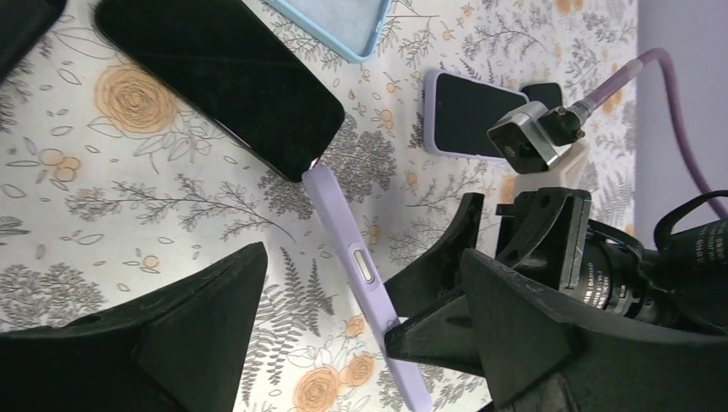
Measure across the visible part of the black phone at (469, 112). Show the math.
Physical size ≈ 7.7 cm
Endpoints: (457, 156), (479, 81)
Apparent size = sqrt((479 - 457)^2 + (156 - 81)^2) = 78 px
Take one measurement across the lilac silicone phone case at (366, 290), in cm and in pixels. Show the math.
Physical size ≈ 1.6 cm
Endpoints: (354, 296), (383, 283)
Apparent size = sqrt((383 - 354)^2 + (296 - 283)^2) = 32 px
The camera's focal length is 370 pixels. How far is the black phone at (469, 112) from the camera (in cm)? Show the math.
Distance from the camera = focal length * physical size / apparent size = 370 * 7.7 / 78 = 36.5 cm
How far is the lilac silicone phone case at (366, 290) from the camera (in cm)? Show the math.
Distance from the camera = focal length * physical size / apparent size = 370 * 1.6 / 32 = 18.5 cm
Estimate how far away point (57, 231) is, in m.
0.188
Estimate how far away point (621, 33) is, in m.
0.566
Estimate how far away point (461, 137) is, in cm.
34.5
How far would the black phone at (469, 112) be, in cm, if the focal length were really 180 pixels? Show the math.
Distance from the camera = focal length * physical size / apparent size = 180 * 7.7 / 78 = 17.8 cm
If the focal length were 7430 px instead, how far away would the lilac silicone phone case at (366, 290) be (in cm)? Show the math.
Distance from the camera = focal length * physical size / apparent size = 7430 * 1.6 / 32 = 371.5 cm
